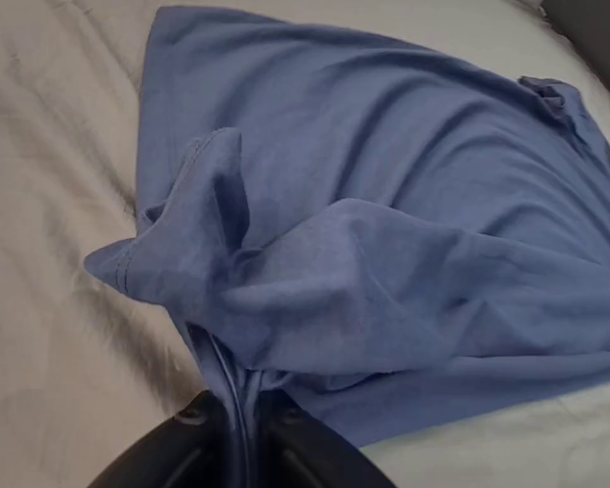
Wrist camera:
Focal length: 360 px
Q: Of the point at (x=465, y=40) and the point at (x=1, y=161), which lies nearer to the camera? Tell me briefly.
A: The point at (x=1, y=161).
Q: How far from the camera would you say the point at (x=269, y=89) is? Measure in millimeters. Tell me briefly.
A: 224 mm from the camera.
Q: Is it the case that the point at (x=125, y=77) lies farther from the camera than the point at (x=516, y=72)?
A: nope
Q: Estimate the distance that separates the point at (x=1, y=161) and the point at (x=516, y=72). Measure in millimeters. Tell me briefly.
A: Just about 613 mm.
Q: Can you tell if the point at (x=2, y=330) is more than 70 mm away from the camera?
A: yep
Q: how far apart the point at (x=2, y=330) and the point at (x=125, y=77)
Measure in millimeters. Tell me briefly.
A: Approximately 175 mm.
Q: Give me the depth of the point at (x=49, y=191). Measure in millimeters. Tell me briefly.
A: Around 151 mm.
